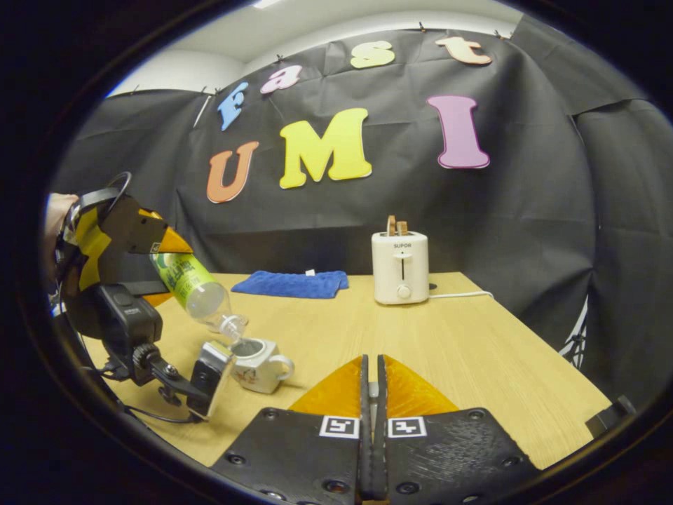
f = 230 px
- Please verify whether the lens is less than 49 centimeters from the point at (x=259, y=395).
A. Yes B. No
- A
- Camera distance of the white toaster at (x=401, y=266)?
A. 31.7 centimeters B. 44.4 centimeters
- B
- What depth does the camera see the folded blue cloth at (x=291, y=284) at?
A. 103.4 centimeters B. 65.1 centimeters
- B
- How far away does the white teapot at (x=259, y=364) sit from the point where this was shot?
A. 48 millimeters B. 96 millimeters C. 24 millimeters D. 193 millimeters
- D
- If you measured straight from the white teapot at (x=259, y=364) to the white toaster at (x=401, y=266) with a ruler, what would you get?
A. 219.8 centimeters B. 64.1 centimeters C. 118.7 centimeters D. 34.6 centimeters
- D
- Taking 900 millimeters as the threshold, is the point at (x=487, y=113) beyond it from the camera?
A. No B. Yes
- A
